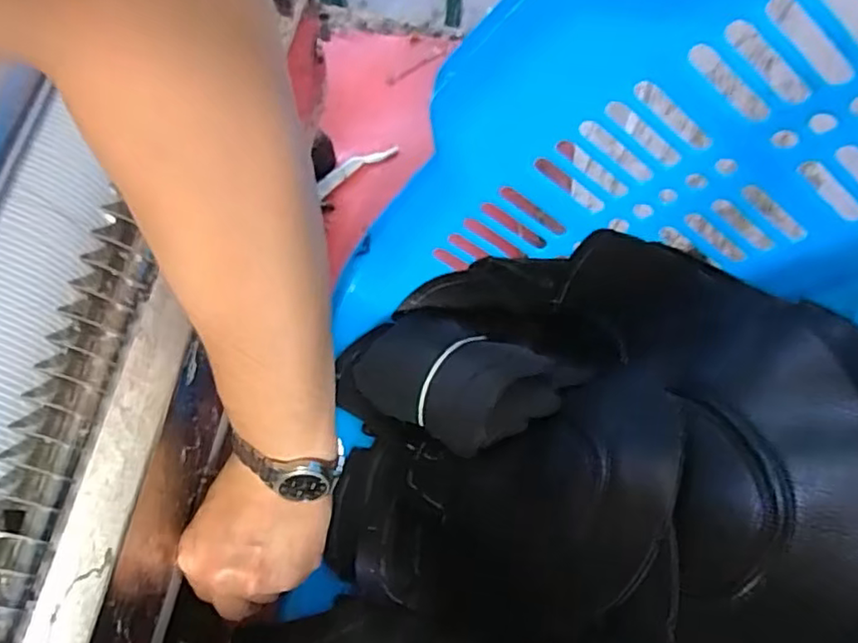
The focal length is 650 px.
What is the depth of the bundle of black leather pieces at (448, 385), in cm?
38.6
